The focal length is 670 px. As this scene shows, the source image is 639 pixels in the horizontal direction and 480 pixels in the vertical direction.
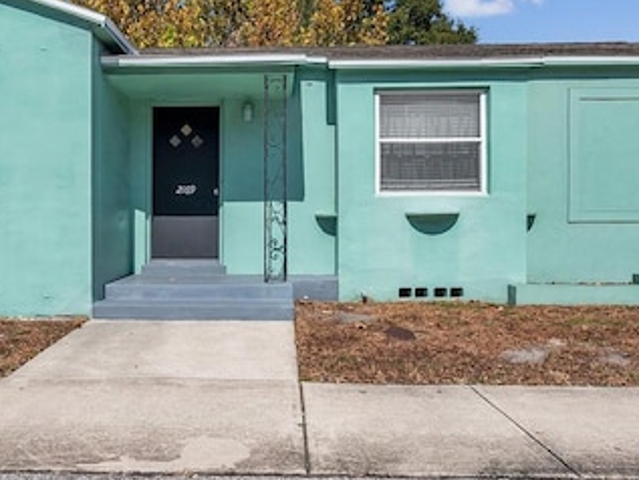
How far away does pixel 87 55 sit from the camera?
7.77 metres

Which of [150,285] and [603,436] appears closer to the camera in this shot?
[603,436]

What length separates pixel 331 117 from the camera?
9.57m

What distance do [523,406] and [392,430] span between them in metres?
1.16

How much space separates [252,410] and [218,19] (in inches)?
776

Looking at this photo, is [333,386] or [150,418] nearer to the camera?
[150,418]

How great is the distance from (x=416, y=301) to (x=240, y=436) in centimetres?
553

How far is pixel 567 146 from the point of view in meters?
9.93

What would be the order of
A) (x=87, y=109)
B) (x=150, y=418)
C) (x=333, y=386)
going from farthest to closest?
(x=87, y=109)
(x=333, y=386)
(x=150, y=418)

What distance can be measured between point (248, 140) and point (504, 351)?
4817mm

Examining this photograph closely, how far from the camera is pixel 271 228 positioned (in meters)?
9.63

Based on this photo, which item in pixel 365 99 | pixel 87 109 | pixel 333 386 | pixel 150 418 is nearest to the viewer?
pixel 150 418

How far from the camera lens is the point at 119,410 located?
453 cm

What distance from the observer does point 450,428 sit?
14.4 feet

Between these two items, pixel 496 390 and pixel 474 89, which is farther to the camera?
pixel 474 89

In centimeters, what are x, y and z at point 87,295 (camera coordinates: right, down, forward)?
(-282, 67, 787)

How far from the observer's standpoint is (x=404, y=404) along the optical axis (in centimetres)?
486

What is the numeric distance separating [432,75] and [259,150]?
262 cm

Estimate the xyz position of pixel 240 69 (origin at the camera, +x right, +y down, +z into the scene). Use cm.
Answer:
(-102, -220, 846)

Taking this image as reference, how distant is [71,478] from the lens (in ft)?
11.1

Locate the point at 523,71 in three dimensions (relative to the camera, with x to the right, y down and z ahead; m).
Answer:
(2.72, -2.29, 9.30)

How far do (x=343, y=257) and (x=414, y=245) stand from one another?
98cm

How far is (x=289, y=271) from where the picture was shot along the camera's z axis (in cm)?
968
